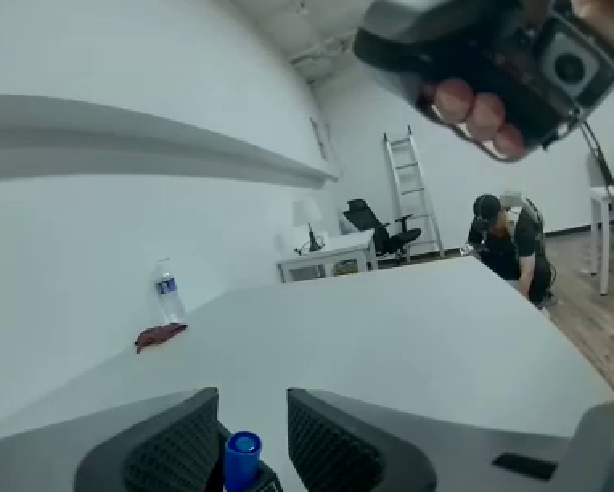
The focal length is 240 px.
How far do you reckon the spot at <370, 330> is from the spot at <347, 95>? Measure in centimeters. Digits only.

361

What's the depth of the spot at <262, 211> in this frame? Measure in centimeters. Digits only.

138

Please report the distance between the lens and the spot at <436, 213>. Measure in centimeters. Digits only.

311

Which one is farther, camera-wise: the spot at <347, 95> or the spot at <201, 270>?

spot at <347, 95>

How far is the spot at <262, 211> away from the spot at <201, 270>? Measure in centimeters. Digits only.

63

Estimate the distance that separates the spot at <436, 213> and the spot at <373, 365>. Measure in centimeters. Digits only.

325

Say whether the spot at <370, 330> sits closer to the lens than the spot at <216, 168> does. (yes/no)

yes

